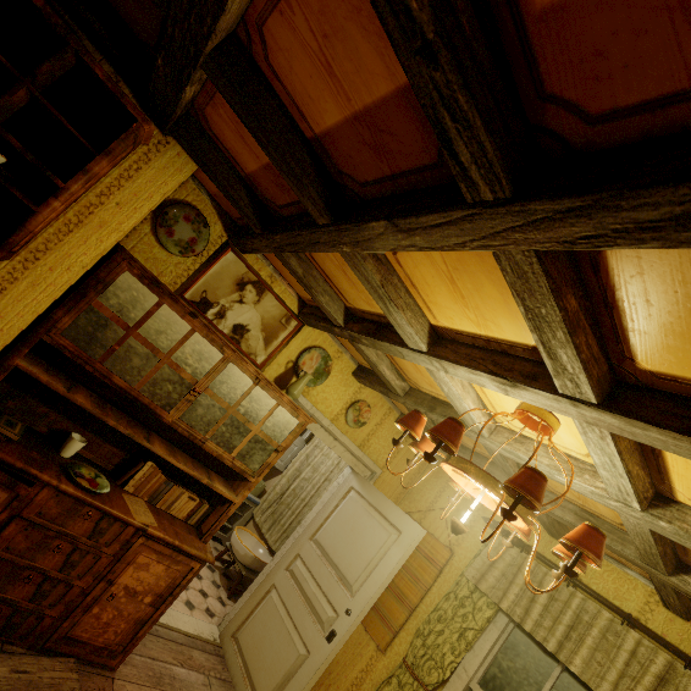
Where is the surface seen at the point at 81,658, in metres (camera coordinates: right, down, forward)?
(-1.73, 2.05, 2.41)

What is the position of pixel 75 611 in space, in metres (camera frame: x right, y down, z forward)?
(-1.71, 1.68, 2.34)

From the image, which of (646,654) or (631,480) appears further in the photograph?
(646,654)

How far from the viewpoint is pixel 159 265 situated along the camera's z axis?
2791mm

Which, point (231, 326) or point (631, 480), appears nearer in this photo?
point (631, 480)

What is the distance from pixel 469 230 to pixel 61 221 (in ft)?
6.73

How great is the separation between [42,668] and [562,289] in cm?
333

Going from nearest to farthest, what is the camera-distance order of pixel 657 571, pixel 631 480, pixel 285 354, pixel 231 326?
pixel 631 480
pixel 657 571
pixel 231 326
pixel 285 354

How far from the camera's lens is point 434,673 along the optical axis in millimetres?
3136

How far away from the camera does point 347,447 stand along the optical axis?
393 centimetres

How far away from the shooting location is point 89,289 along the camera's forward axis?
2.22m

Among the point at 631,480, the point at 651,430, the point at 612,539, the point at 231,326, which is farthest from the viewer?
the point at 231,326

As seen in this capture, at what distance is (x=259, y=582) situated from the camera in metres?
3.89

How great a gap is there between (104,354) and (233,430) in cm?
100

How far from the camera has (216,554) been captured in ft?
17.3

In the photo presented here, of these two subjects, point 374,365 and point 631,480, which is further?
point 374,365

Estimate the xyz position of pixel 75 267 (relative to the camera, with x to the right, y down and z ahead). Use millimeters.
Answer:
(-1455, -412, 2076)

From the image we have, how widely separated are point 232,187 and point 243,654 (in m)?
3.89

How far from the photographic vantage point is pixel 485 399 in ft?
7.69

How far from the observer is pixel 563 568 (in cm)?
147

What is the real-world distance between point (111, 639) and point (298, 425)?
1.90 metres

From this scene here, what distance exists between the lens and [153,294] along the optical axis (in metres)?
2.38

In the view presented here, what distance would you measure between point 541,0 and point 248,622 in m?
4.55
